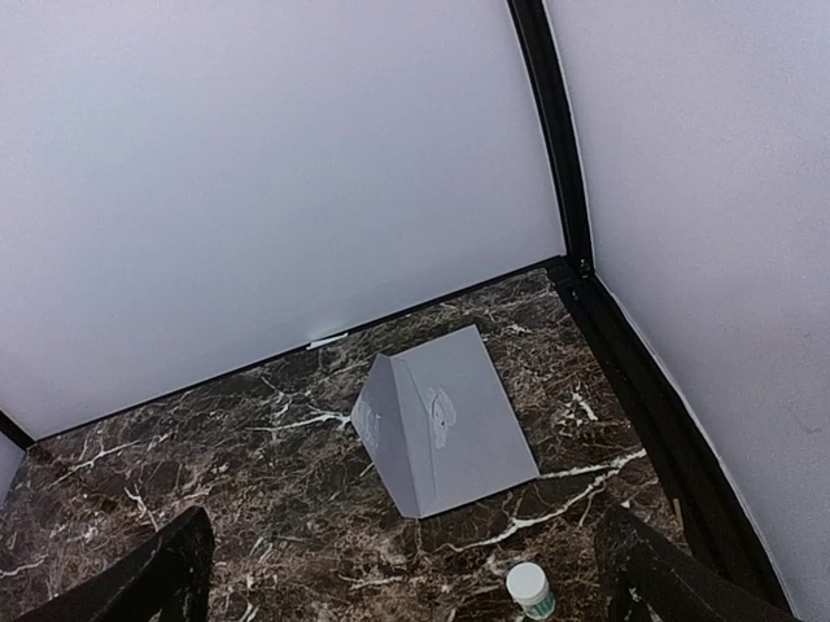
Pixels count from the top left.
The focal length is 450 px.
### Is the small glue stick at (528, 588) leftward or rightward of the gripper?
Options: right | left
right

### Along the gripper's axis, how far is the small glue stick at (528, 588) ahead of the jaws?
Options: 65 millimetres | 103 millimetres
65 millimetres

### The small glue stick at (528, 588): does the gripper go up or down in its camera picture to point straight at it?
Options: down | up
down

